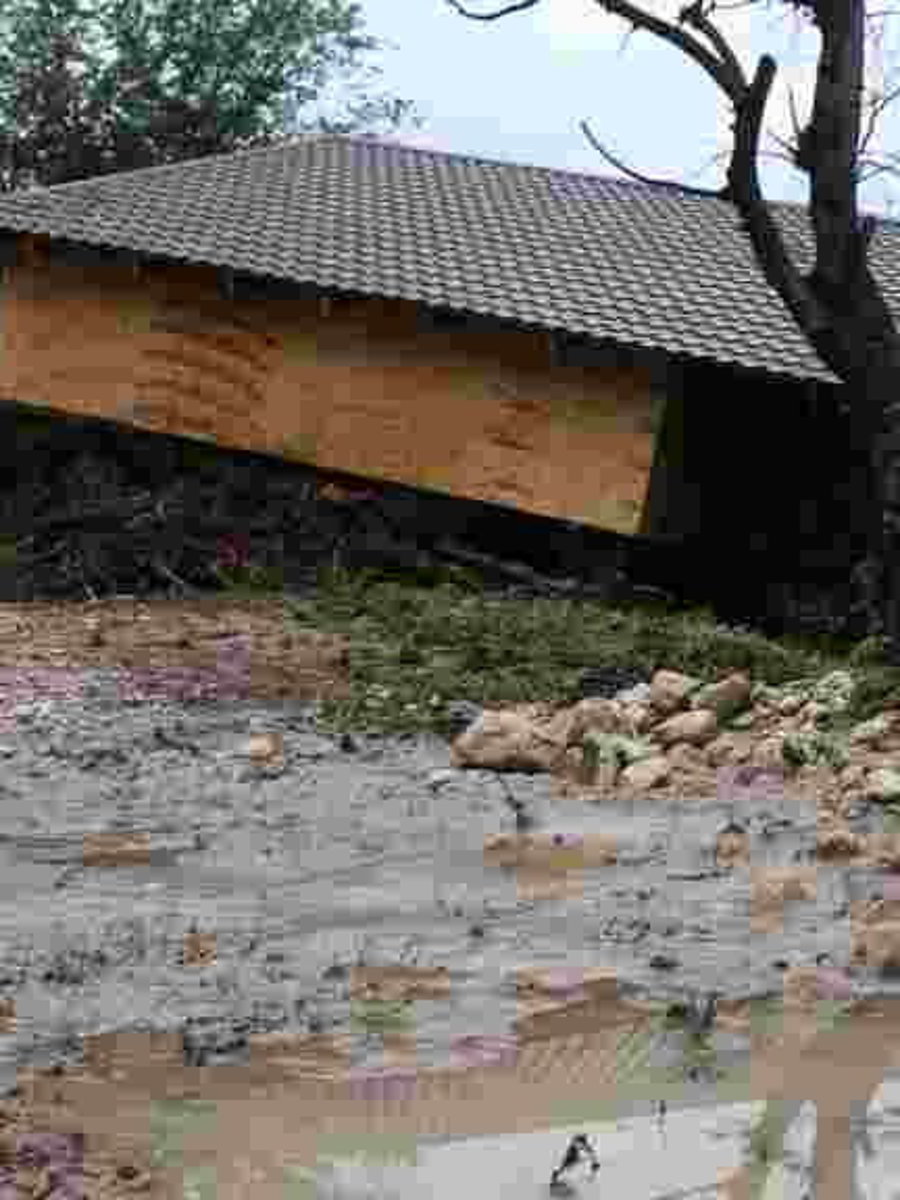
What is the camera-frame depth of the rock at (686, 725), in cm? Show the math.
Edges: (653, 729), (720, 724)
Physical size across the line of sight: about 27.6 cm
Size in pixels = sqrt((720 - 653)^2 + (729 - 724)^2) = 67 px
Focal length: about 1910 px
Distance = focal length * physical size / size in pixels = 1910 * 27.6 / 67 = 786.8 cm
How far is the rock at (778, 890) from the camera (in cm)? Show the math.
Edges: (747, 892), (816, 887)
Physical size across the line of sight: about 21.0 cm
Size in pixels = sqrt((816 - 747)^2 + (892 - 887)^2) = 69 px
Distance = focal length * physical size / size in pixels = 1910 * 21.0 / 69 = 581.3 cm
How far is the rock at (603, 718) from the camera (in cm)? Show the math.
Edges: (569, 716), (641, 710)
Physical size across the line of sight: about 31.2 cm
Size in pixels = sqrt((641 - 569)^2 + (716 - 710)^2) = 72 px
Distance = focal length * physical size / size in pixels = 1910 * 31.2 / 72 = 827.7 cm
